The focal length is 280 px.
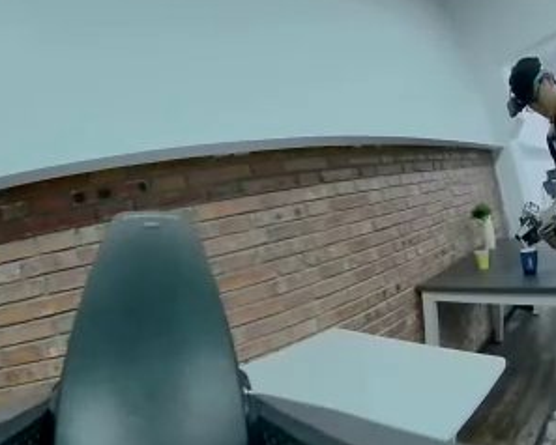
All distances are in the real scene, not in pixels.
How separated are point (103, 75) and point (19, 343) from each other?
0.774 m

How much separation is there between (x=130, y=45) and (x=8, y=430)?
0.915 metres

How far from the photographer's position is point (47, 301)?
546mm

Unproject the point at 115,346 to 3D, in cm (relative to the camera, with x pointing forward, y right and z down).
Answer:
(7.7, -5.1, 4.2)

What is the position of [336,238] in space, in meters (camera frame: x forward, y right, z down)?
(1.142, 0.222, 0.059)

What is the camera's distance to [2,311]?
0.467 m

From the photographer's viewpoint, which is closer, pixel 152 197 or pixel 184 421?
pixel 184 421

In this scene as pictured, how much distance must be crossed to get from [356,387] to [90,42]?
1.142m

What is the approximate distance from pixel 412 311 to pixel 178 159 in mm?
1245

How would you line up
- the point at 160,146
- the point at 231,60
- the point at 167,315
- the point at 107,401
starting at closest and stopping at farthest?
the point at 107,401
the point at 167,315
the point at 160,146
the point at 231,60

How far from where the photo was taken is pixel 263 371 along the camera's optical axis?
794 millimetres

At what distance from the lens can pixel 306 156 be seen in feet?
3.699

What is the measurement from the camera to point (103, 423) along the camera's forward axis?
61 millimetres

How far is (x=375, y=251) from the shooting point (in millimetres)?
1261

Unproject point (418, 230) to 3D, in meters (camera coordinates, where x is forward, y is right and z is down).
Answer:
(1.478, 0.703, 0.033)

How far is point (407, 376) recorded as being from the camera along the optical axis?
654 mm

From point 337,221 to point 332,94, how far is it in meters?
0.472

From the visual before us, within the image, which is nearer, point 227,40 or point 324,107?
point 227,40

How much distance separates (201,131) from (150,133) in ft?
0.465

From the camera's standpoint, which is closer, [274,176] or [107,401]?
[107,401]

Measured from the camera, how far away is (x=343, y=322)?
110.5 cm

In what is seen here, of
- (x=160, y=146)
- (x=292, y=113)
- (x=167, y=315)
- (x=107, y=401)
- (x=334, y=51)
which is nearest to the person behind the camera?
(x=107, y=401)

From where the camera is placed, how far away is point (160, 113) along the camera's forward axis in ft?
2.256
